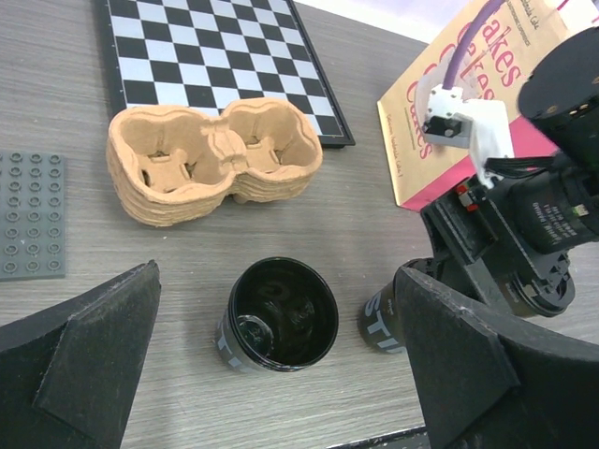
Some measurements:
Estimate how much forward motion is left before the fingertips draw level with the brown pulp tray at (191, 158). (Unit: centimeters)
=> 23.8 centimeters.
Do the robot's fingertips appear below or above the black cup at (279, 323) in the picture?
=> Above.
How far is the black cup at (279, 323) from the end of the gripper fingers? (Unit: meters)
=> 0.246 meters.
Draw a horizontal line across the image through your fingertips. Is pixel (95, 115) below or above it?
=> Above.
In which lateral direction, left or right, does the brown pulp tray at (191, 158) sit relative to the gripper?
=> Left.
